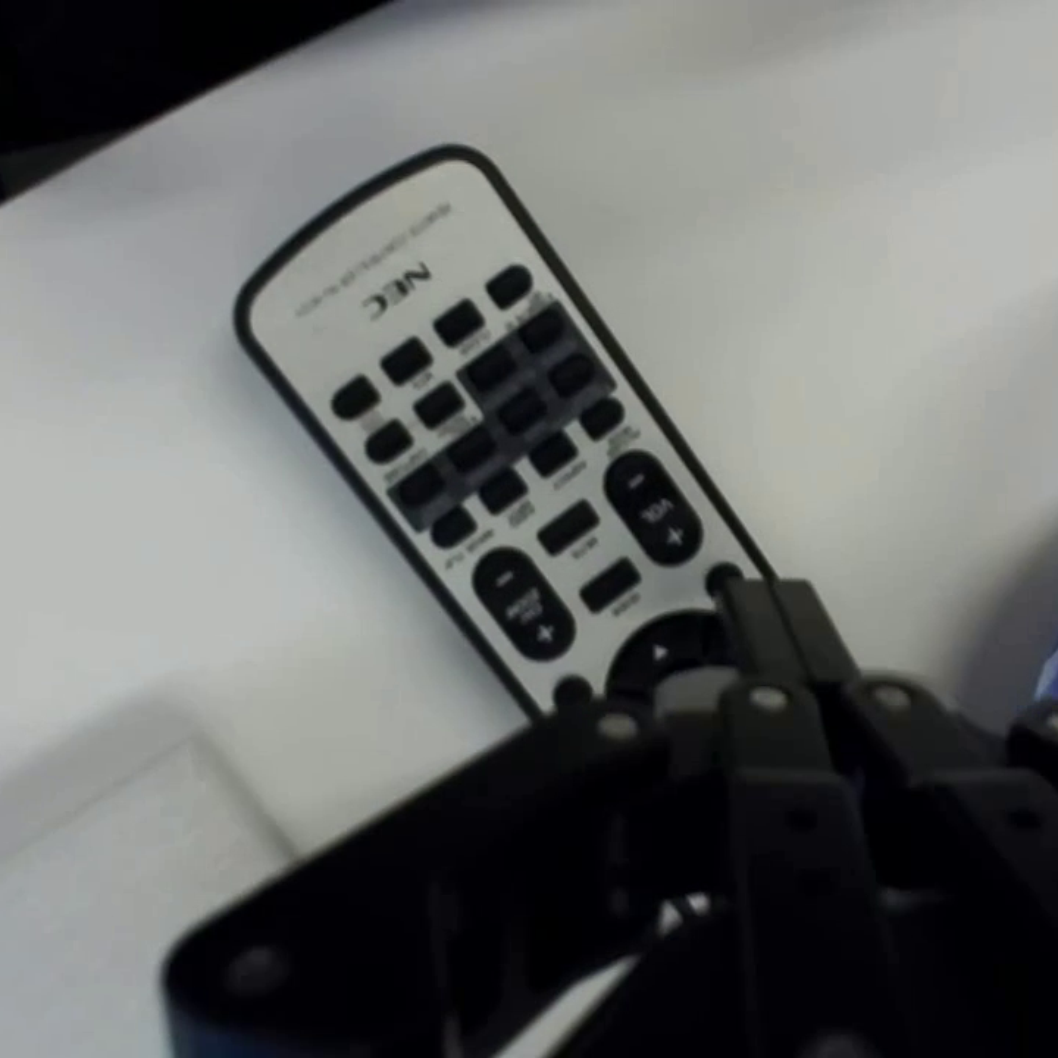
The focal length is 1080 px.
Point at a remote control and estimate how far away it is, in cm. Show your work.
Position in the image: (423, 335)
Endpoints: (387, 530), (629, 363)
Apparent size = √((629 - 387)² + (530 - 363)²) = 294 px
True size ≈ 5.0 cm
Depth = focal length · true size / apparent size = 1080 · 5.0 / 294 = 18.4 cm
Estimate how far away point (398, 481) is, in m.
0.180
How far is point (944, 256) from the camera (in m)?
0.209
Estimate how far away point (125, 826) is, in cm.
19.6
